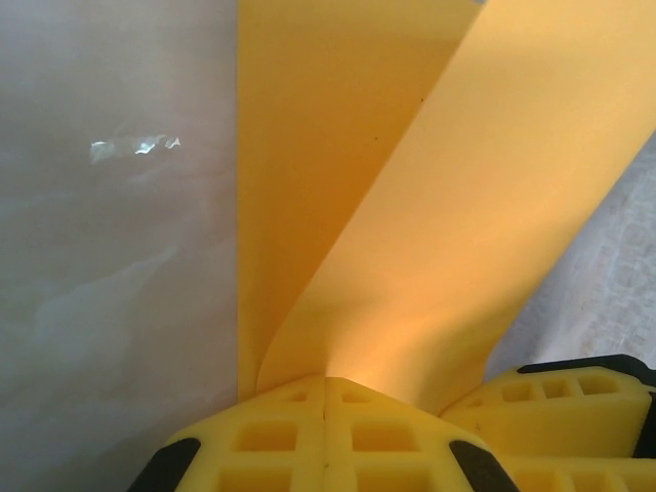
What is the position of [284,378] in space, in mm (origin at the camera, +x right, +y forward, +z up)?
(-8, 85, -27)

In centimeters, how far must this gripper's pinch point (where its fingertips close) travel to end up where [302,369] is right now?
1.2

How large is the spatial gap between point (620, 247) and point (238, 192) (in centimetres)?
24.6

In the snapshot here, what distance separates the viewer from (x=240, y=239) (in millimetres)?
72

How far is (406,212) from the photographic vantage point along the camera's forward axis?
86 millimetres

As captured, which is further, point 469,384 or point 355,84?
point 469,384

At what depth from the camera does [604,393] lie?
0.11 m

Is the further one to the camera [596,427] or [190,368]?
[596,427]

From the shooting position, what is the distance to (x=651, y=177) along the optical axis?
23.6 cm

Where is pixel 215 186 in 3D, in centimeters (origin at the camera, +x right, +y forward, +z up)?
(-1.7, 6.6, 1.0)

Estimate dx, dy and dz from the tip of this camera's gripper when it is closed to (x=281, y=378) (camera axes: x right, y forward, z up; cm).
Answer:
(-0.9, -1.0, 0.7)

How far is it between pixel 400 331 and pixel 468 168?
4.3 centimetres

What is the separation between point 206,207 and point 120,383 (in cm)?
3.2

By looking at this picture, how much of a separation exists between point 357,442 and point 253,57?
0.220 feet

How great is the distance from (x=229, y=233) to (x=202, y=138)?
0.02 metres

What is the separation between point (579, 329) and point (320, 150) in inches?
8.27

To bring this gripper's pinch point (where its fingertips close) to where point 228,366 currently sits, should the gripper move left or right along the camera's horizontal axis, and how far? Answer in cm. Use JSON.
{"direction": "left", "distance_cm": 1.9}

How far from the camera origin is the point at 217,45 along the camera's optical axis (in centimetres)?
6.1

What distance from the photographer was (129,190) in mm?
58

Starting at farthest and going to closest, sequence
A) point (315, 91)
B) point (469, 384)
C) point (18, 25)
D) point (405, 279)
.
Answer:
point (469, 384)
point (405, 279)
point (315, 91)
point (18, 25)

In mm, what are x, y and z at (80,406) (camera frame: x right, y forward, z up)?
(-37, 61, -24)

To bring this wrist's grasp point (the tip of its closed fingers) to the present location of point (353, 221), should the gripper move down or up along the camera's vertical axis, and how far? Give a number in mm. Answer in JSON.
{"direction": "up", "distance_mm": 40}

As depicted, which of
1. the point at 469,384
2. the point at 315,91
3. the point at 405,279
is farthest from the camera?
the point at 469,384

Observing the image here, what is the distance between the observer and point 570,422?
10.6 cm

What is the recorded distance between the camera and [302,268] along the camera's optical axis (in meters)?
0.08

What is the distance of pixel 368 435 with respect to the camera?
0.07m

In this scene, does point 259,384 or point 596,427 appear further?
point 596,427
